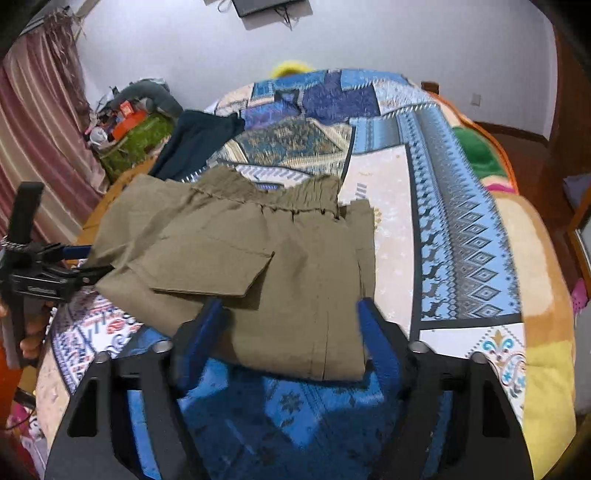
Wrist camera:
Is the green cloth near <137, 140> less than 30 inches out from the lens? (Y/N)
N.
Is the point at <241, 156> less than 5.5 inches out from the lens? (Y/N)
N.
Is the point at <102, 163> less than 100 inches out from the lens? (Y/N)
Y.
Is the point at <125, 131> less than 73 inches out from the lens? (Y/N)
Y.
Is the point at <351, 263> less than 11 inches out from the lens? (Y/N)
Y.
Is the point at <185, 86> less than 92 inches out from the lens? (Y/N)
Y.
